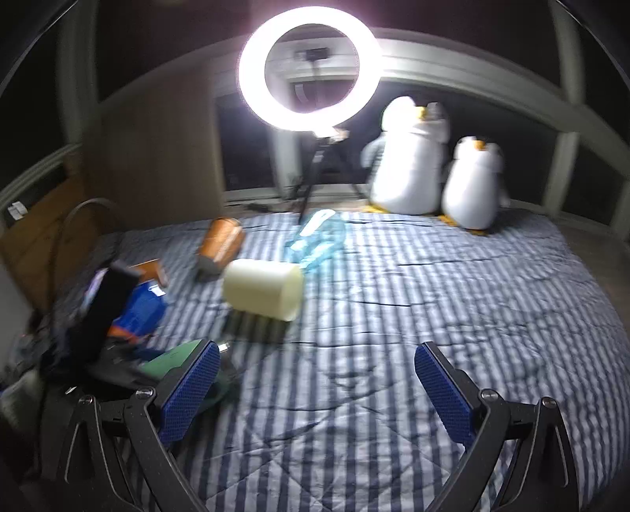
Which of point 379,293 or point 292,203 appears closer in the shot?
point 379,293

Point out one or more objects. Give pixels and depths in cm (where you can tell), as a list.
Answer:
- ring light [309,65]
- bedspread [433,284]: 33.9 cm
- green cup [177,357]

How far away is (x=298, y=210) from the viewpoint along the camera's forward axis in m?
0.55

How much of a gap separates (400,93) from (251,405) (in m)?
0.64

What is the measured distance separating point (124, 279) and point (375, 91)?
1.917 ft

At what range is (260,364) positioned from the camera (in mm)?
267

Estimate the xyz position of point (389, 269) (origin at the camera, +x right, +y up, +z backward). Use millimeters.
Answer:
(115, 5, -372)

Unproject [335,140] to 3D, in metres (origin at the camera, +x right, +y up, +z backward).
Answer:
(0.039, 0.273, -0.450)

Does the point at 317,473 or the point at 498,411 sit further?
the point at 317,473

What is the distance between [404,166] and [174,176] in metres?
0.53

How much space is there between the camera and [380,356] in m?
0.26

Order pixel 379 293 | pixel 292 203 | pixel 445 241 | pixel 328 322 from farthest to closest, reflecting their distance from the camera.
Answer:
1. pixel 292 203
2. pixel 445 241
3. pixel 379 293
4. pixel 328 322

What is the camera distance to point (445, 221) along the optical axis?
0.47 metres

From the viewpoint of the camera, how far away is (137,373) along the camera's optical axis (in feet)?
0.46

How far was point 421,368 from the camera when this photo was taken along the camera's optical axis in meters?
0.10

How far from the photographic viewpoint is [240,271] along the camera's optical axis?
0.30m

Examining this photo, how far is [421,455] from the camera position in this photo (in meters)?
0.17

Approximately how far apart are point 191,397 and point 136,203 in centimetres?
68.2
